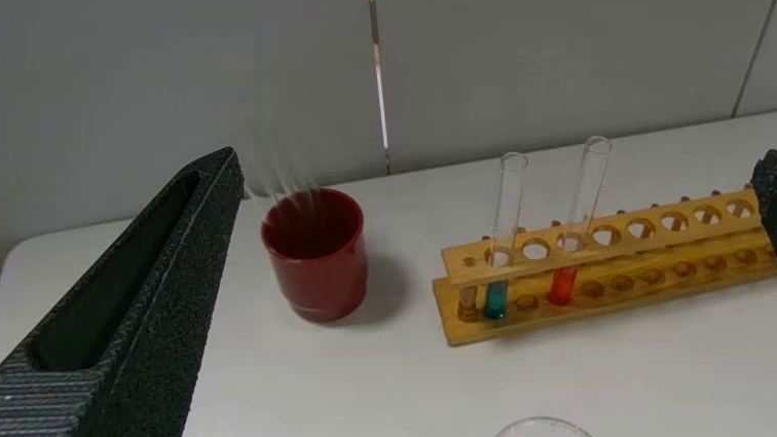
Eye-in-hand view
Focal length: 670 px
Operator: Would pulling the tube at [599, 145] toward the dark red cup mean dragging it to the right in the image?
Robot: no
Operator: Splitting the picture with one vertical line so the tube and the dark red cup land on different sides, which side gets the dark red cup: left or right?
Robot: left
